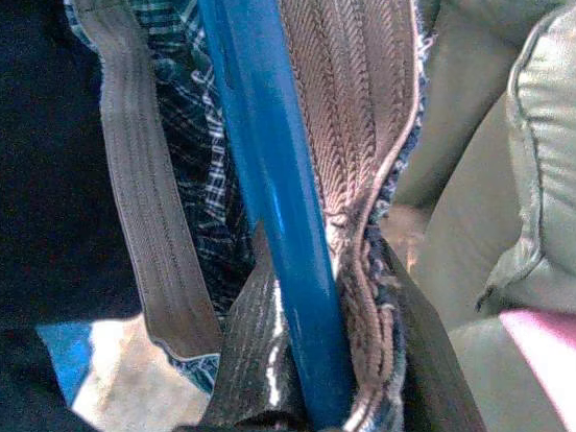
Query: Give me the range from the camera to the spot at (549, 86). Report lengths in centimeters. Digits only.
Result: 32
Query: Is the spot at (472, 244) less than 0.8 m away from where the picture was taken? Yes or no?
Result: yes
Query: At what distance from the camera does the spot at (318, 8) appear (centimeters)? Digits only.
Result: 9
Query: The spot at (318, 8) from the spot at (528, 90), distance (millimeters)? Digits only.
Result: 310
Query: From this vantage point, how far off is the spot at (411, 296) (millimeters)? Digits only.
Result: 70
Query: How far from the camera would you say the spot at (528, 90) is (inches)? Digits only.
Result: 13
